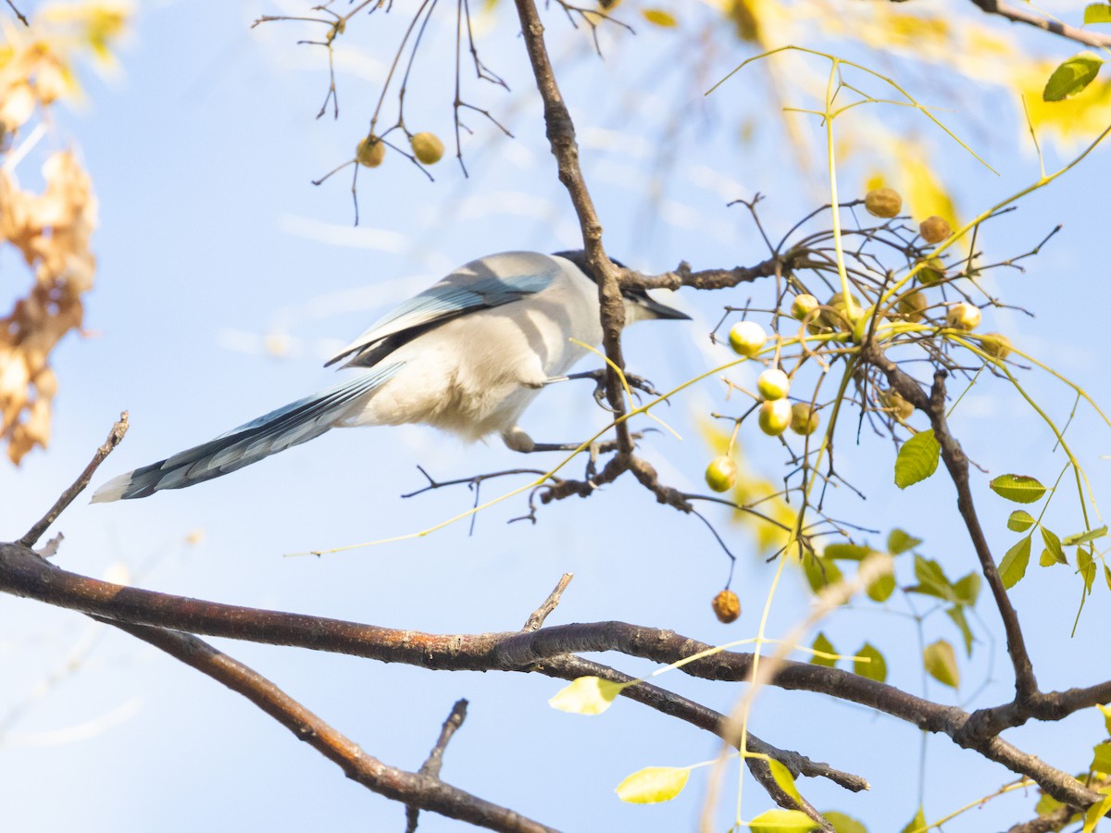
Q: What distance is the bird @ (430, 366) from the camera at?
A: 86 centimeters.
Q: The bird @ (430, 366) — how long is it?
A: 30 centimeters.
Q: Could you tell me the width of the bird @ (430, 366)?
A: 8 centimeters.
